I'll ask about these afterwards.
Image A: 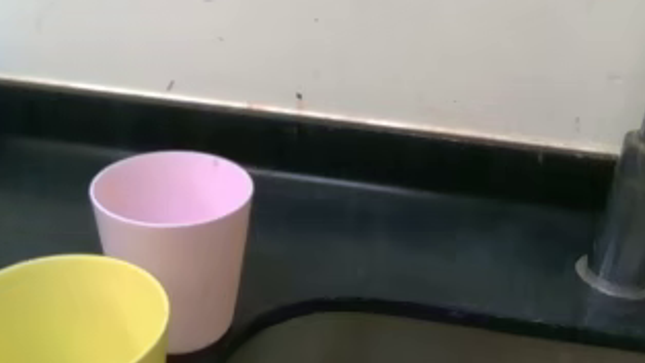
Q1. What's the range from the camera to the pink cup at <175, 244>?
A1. 0.294 metres

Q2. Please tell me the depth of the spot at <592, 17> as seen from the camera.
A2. 0.442 metres

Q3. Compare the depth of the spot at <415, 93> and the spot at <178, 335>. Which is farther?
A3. The spot at <415, 93>

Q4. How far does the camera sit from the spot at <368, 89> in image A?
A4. 0.487 metres

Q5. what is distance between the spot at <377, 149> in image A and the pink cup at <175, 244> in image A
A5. 0.227 metres

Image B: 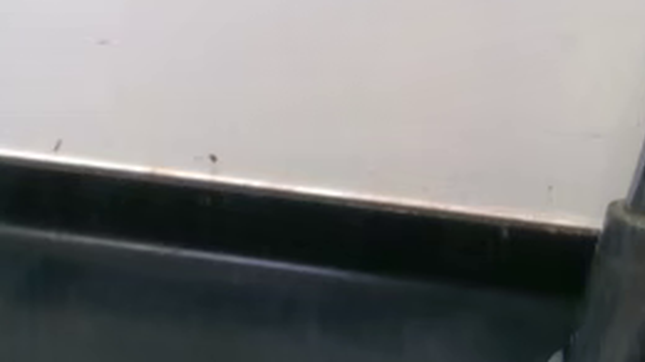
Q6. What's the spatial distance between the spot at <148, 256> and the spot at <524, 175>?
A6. 0.229 metres

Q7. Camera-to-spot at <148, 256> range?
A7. 0.490 metres

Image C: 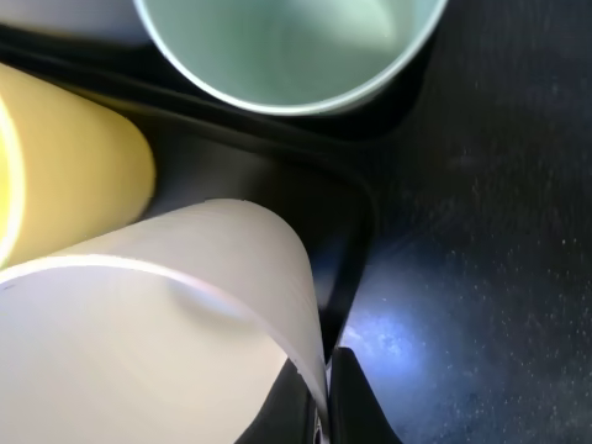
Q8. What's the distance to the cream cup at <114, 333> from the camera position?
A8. 0.111 metres

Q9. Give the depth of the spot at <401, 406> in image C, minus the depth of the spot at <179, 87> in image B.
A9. -0.300 metres

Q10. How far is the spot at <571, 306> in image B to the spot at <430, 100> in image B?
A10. 0.148 metres

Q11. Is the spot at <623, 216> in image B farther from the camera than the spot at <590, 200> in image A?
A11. No

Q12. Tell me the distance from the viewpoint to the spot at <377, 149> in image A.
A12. 0.490 metres

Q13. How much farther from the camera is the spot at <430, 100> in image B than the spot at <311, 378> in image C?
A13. 0.403 metres

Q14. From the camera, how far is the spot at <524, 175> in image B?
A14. 0.489 metres

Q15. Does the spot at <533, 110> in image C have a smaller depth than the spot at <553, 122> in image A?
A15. Yes

